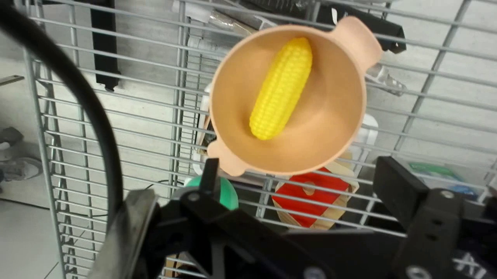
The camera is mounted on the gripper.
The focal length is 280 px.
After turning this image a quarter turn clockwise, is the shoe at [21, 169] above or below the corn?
Above.
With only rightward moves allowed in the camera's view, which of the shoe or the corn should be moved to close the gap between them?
The shoe.
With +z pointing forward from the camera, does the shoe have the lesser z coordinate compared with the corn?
No.
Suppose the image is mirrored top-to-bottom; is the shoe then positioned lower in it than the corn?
No.
